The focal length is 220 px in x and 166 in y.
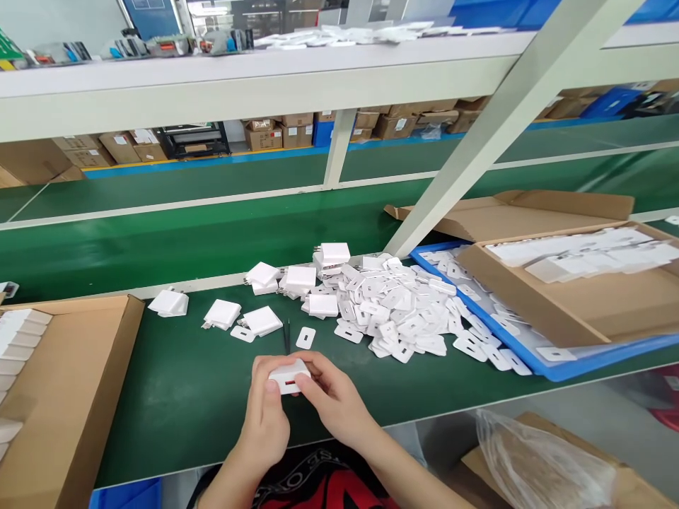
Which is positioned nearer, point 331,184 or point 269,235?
point 269,235

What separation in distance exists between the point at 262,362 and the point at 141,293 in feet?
1.209

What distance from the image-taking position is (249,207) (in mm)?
730

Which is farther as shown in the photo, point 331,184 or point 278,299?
point 331,184

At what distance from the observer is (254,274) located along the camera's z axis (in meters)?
0.419

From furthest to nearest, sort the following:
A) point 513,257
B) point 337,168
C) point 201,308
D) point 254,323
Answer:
point 337,168
point 513,257
point 201,308
point 254,323

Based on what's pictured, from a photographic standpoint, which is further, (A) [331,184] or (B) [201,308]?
(A) [331,184]

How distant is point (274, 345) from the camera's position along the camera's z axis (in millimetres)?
405

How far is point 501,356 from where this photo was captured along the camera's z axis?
1.596 feet

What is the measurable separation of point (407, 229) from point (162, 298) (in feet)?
1.751

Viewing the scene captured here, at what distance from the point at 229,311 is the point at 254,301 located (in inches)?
3.53

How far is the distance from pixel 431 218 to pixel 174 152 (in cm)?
342.7

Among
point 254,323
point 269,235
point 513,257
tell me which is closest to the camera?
point 254,323

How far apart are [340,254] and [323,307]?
0.459 feet

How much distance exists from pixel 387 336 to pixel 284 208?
579 mm

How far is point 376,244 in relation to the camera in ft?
2.478

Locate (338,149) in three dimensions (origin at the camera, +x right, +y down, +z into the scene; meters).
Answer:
(-0.011, -0.420, 0.713)

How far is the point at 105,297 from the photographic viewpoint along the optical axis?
332 millimetres

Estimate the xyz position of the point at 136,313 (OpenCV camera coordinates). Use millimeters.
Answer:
(-390, 156, 347)

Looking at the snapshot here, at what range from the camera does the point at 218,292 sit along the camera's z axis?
0.461 m

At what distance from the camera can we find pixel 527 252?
23.33 inches

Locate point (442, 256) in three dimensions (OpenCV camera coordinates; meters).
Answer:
(0.232, 0.007, 0.637)

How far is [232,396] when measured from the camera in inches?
12.76
